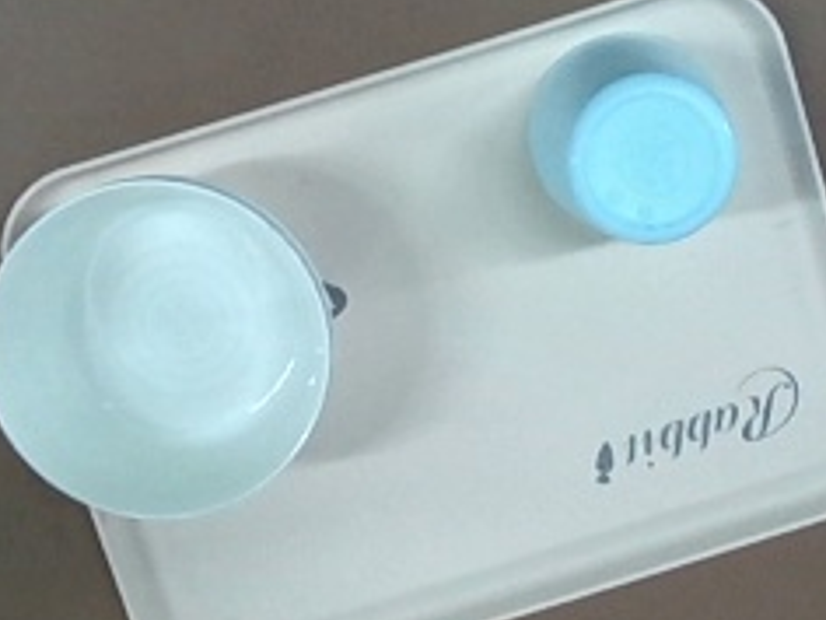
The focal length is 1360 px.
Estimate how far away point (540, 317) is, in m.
0.531
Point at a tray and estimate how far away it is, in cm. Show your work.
Position in the image: (568, 411)
Endpoints: (375, 78), (536, 607)
Size in pixels = sqrt((536 - 375)^2 + (607 - 78)^2) = 553 px
Real size ≈ 22.1 cm
Distance = focal length * real size / size in pixels = 1360 * 22.1 / 553 = 54.4 cm
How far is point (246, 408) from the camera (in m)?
0.508
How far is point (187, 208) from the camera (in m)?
0.495
